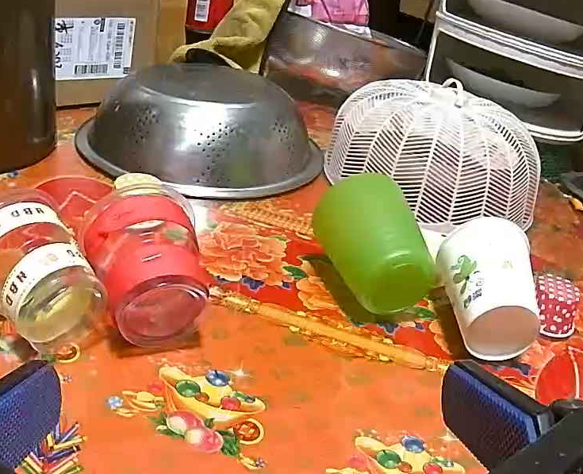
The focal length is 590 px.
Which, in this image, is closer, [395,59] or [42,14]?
[42,14]

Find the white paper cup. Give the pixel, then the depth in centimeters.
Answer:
(489, 287), 35.2 centimeters

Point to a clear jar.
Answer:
[32,263]

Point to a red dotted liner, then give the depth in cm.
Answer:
(556, 305), 39.3 cm

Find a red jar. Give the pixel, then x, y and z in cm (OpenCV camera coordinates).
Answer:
(147,263), at (-7.5, 1.4, 30.4)

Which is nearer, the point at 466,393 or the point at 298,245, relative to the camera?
the point at 466,393

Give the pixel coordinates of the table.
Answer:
[298,430]

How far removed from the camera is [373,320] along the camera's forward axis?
1.277ft

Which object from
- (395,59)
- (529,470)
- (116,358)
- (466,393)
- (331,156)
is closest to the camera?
(529,470)

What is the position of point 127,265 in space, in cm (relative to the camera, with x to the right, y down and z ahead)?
(-8.6, 1.5, 30.4)

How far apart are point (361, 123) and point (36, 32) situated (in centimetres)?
30.4

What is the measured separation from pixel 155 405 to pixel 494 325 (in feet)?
0.674

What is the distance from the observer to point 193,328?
351mm

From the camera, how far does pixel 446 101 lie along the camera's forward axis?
21.24 inches

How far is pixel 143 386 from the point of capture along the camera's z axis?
0.991 feet

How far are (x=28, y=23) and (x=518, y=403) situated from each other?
1.606ft

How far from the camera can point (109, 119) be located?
53.0cm

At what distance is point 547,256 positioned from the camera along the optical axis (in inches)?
20.50

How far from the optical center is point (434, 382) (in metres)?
0.345

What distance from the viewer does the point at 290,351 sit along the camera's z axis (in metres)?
0.349

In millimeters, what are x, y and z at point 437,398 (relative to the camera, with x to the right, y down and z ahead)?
(87, 95, 334)

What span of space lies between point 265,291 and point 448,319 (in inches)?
5.14

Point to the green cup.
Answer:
[373,244]
